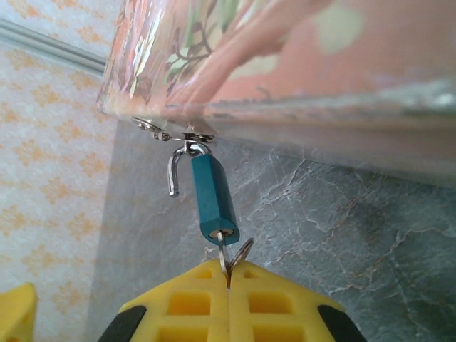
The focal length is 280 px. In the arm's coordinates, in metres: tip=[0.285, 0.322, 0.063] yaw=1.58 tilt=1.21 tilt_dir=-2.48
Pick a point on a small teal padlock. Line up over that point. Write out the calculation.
Small teal padlock: pixel (217, 216)
Spot straight below the gripper: (327, 274)
Gap right in the picture ≈ 0.010 m (measured parallel to the ground, though from here the point appears left of the landing spot)
Gap up in the picture ≈ 0.016 m
Picture right, in the arm's axes = (cos(yaw), sin(yaw)) = (cos(1.58), sin(1.58)) = (-0.009, 1.000)
Picture up, in the arm's axes = (-sin(yaw), cos(yaw)) = (-1.000, -0.009)
Move = gap right · picture right + gap up · picture up = 0.010 · (-0.009, 1.000) + 0.016 · (-1.000, -0.009) = (-0.016, 0.010) m
Goal = tip + move = (0.285, 0.322) + (-0.016, 0.010) = (0.269, 0.332) m
Distance to move = √((-0.016)² + 0.010²) = 0.019 m
Lined up before moving (within 0.02 m)? 0.019 < 0.02, so yes
